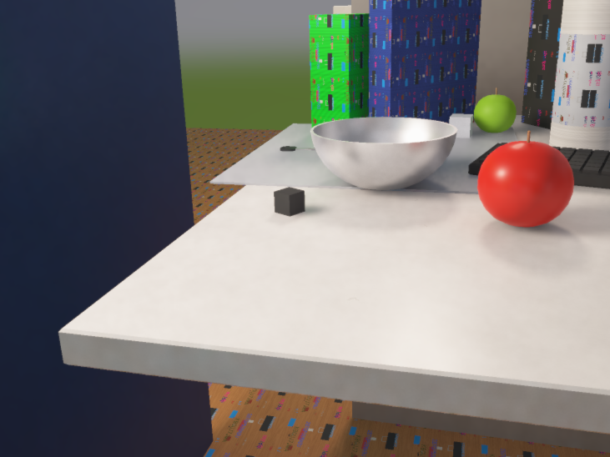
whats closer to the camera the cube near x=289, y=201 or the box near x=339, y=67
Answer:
the cube
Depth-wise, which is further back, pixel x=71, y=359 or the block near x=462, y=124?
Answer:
the block near x=462, y=124
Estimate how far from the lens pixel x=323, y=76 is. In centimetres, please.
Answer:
~98.7 cm
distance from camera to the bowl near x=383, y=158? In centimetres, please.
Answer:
~64.4 cm
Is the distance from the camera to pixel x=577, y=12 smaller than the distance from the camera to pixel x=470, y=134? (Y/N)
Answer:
Y
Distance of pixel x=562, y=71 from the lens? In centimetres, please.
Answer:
~82.7 cm
